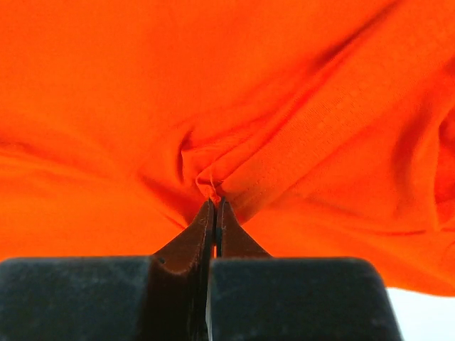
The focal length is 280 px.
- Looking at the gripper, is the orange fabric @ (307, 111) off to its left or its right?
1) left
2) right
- 2
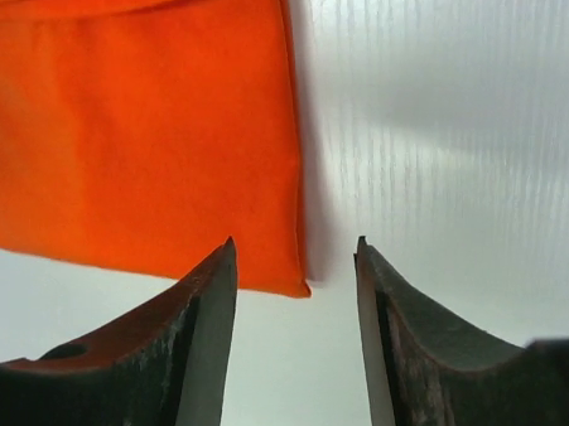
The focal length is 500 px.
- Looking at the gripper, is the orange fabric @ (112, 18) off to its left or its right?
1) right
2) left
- 2
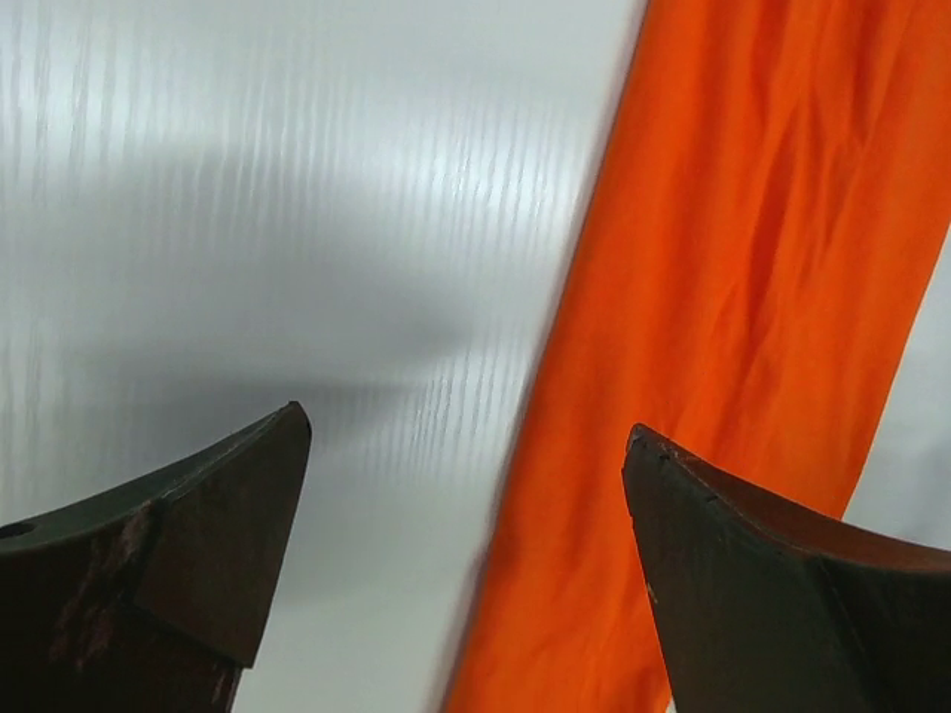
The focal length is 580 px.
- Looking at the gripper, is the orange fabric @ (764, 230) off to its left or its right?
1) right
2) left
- 1
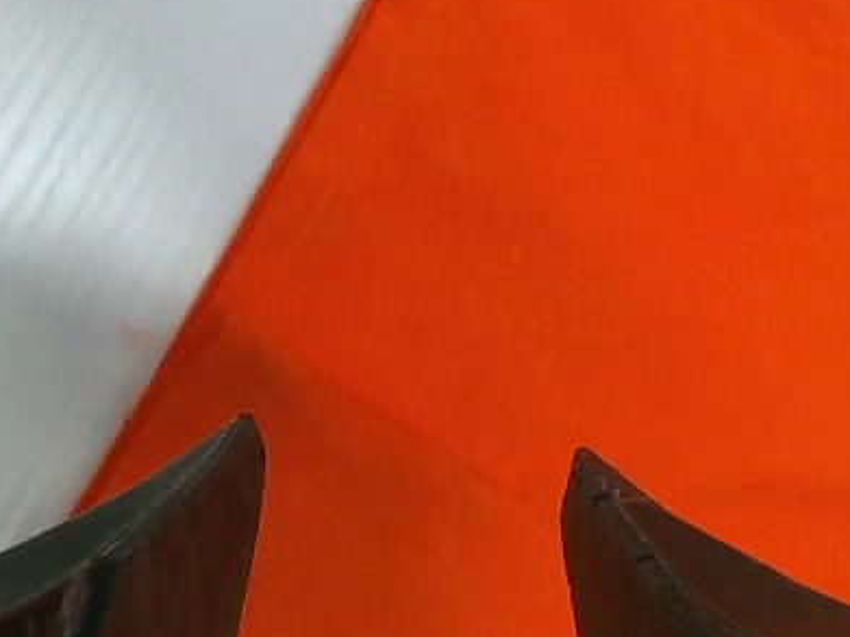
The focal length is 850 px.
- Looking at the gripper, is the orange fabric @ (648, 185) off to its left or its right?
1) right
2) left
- 1
